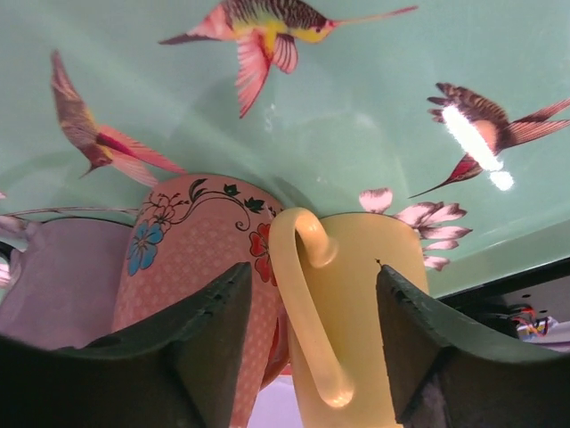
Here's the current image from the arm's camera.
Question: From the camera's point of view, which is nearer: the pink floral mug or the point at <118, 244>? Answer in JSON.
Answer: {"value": "pink floral mug"}

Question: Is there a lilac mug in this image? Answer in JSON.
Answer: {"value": true}

